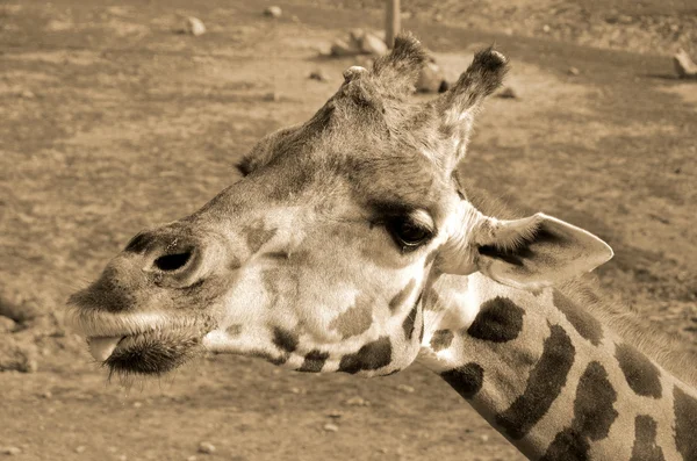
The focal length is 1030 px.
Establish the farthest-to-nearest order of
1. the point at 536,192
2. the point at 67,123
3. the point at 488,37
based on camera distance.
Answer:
the point at 488,37 > the point at 67,123 > the point at 536,192

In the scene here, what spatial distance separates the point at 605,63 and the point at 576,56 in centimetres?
72

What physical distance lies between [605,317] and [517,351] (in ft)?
2.13

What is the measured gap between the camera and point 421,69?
194 inches

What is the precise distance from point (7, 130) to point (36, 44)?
5906 mm

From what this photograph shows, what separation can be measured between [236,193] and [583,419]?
73.2 inches

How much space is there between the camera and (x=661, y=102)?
1844 cm

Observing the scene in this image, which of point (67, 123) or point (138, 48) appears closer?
point (67, 123)

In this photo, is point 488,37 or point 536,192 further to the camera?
point 488,37

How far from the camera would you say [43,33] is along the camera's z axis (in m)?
21.8

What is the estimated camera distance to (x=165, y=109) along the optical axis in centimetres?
1705

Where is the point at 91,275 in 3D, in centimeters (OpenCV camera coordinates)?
(-262, 46, 1050)

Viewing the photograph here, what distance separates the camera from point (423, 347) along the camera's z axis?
4562 millimetres

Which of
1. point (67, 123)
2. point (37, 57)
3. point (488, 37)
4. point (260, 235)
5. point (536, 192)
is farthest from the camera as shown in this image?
point (488, 37)

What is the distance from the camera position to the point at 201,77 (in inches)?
757

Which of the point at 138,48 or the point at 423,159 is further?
the point at 138,48

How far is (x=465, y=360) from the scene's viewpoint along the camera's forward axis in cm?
460

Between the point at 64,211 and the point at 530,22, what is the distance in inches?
602

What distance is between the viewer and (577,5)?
25.0 m

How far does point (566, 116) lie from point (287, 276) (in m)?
14.0

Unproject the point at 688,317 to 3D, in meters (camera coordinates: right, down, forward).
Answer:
(3.25, 0.83, 9.86)

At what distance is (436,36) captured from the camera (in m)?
23.6

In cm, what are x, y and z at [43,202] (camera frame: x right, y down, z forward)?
(-375, -34, 1268)
